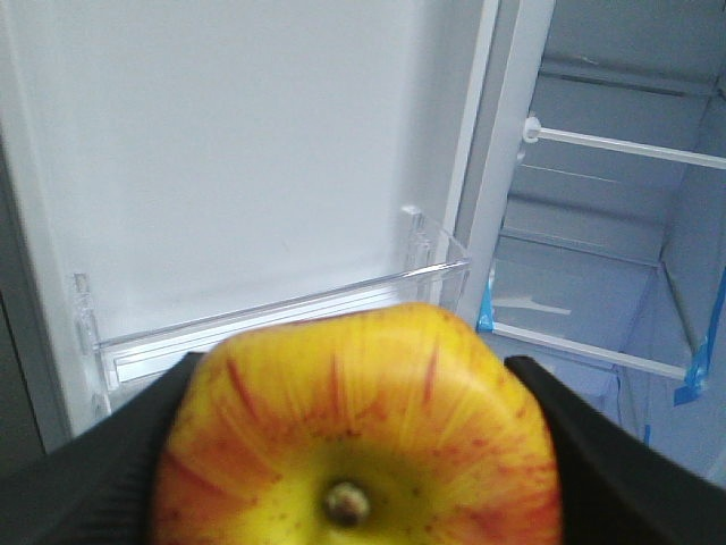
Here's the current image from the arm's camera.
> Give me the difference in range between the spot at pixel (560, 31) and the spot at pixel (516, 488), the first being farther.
About 894mm
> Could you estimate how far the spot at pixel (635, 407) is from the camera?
About 1025mm
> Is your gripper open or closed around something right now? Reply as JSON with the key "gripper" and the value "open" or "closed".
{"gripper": "closed"}
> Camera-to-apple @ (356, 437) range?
About 84mm
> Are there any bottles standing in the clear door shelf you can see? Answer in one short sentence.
No, the clear door shelf has no bottles in it.
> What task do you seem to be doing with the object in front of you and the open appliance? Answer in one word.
Storing
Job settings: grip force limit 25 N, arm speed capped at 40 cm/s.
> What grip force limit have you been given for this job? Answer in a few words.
A limit of 25 N
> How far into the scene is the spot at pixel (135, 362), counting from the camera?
About 393mm
